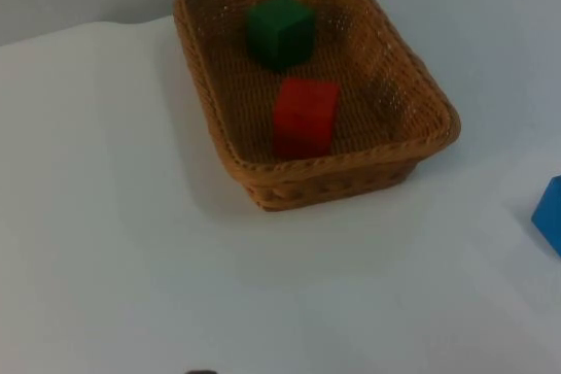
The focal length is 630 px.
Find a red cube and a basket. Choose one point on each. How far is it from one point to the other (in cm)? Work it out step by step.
Red cube: at (305, 115), depth: about 51.7 cm
Basket: at (316, 176), depth: about 48.2 cm
Offset across the image: about 5.3 cm
Depth offset = 51.7 - 48.2 = 3.5 cm
Distance = sqrt(offset across the image^2 + depth offset^2) = sqrt(5.3^2 + 3.5^2) = 6.4 cm
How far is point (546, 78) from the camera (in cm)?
64.5
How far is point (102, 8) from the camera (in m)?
0.720
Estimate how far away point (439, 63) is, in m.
0.665
